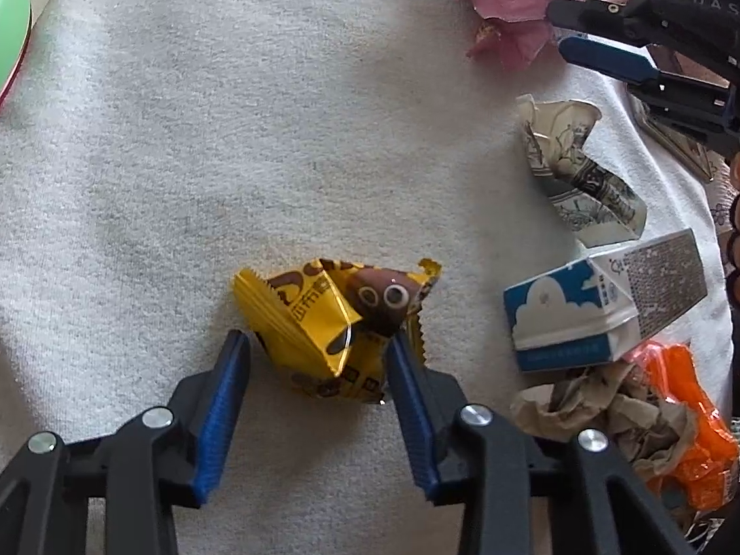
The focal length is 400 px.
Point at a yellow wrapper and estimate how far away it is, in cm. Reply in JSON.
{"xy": [324, 320], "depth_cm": 10.4}
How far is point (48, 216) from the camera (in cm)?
11.4
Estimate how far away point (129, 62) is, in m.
0.143
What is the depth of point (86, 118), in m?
0.130
